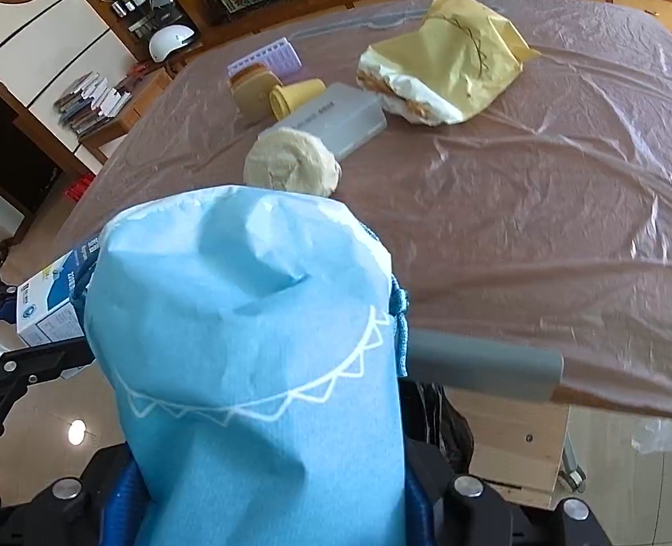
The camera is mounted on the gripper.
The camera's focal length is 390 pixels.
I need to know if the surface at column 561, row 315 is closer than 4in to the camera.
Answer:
No.
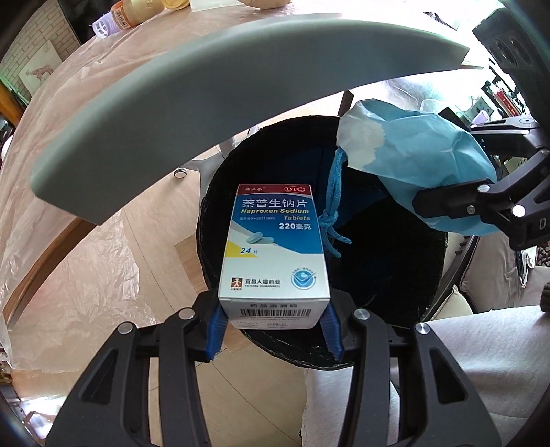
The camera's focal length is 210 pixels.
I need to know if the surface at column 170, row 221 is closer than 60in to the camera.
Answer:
Yes.
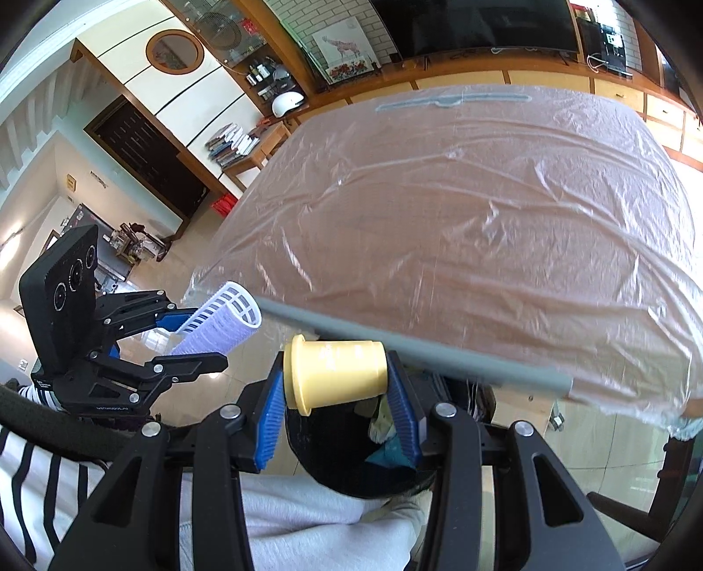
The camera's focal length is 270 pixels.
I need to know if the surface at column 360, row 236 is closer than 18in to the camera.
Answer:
Yes.
